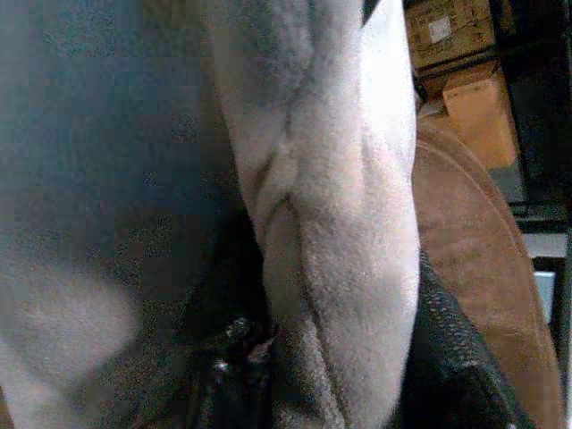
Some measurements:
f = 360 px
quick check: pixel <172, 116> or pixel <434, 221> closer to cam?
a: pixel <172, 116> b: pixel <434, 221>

a

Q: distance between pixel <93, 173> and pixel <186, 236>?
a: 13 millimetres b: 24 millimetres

b

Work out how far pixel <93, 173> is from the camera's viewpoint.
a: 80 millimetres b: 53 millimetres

a

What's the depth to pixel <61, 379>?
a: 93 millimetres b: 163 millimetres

a

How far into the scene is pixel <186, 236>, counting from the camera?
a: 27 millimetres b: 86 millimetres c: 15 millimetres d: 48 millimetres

b

